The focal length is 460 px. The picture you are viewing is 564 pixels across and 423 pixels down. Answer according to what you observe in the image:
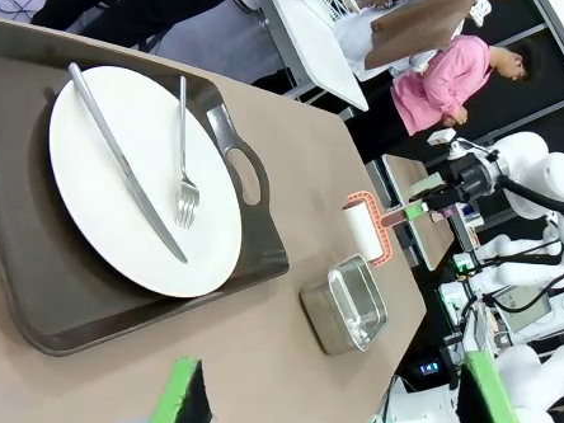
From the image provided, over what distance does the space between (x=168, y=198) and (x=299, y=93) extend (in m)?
1.15

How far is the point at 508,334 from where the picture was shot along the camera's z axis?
292.1 centimetres

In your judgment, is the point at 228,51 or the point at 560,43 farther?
the point at 560,43

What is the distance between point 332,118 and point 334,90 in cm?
24.7

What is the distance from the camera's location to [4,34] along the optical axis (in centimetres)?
34.4

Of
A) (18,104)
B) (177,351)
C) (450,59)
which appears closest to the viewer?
(18,104)

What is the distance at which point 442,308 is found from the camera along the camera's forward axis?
6.714ft

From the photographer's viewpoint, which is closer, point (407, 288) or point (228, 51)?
point (407, 288)

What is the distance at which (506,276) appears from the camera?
77.96 inches

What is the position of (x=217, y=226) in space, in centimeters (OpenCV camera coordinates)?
(-7.2, 1.7, 51.6)

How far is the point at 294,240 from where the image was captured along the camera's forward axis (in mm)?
702

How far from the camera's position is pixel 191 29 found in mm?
2623

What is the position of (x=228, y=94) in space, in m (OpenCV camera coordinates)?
(-0.088, -0.187, 0.721)

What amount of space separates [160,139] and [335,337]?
34.6 cm

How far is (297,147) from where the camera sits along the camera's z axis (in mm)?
881

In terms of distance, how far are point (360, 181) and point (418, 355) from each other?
201.3cm

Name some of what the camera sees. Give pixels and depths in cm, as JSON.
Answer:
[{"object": "plate", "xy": [113, 200], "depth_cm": 40.0}]

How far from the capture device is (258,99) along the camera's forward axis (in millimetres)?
820
